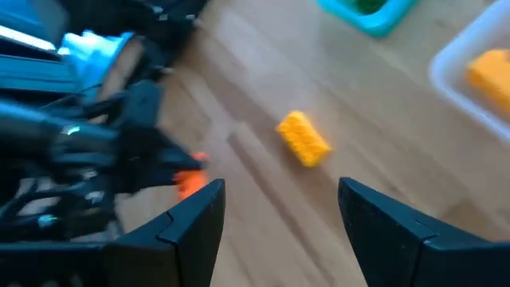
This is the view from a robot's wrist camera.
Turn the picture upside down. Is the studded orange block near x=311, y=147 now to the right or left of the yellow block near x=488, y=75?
right
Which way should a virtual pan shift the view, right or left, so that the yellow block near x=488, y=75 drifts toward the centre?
right
